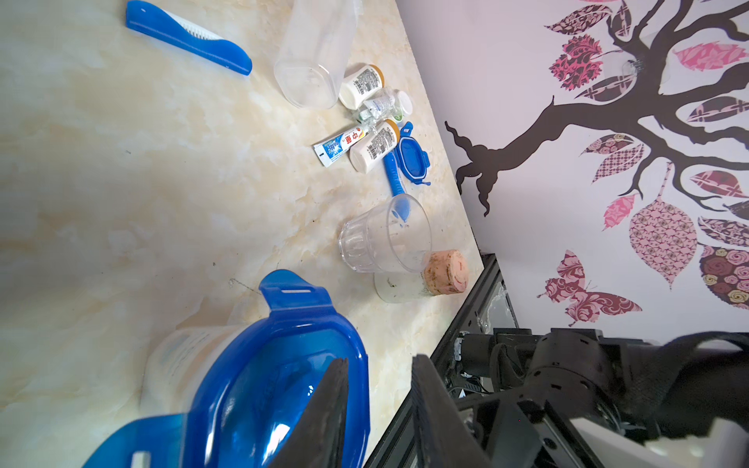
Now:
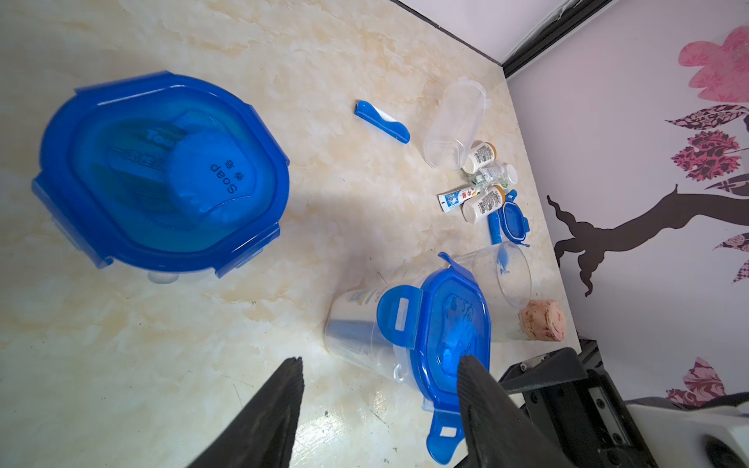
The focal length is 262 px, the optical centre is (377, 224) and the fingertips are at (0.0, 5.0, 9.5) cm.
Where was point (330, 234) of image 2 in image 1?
[118, 251]
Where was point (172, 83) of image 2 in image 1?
out of view
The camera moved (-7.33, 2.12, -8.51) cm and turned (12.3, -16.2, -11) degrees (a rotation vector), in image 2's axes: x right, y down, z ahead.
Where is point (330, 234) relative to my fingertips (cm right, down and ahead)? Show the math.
Same point in image 1: (118, 251)
Lens distortion: small
Corrected for the turn = (118, 251) rotated by (-12.3, 16.2, 11) degrees = (226, 263)
Parallax in x = 226 - 330 = -104 px
Pixels from centre = 226 - 377 = -151 px
Depth = (focal length * move right - pixels from centre * move ahead) / parallax = (262 * (-7.33) - (-151) * (-8.51)) / (-104) = (-1920.46 - 1285.01) / (-104) = -3205.47 / (-104) = 30.8 cm
Right of the camera = (x - centre x) * depth / focal length = (330 - 377) * 30.8 / 262 = -5.5 cm
Down from the camera = (y - centre y) * depth / focal length = (234 - 224) * 30.8 / 262 = 1.2 cm
Offset = (right, down, depth) - fingertips = (-5.5, 1.2, 30.8) - (0.0, 5.0, 9.5) = (-5.5, -3.8, 21.3) cm
Is that point where the fingertips would close? no
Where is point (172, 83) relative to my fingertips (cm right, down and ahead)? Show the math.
Same point in image 1: out of view, so can't triangulate
Depth by eye ~ 11.7 cm
Right of the camera ~ -9.2 cm
Down from the camera ~ -5.9 cm
Offset = (right, down, depth) - fingertips = (-9.2, -5.9, 11.7) - (0.0, 5.0, 9.5) = (-9.2, -10.9, 2.2) cm
Is that point where the fingertips would close? no
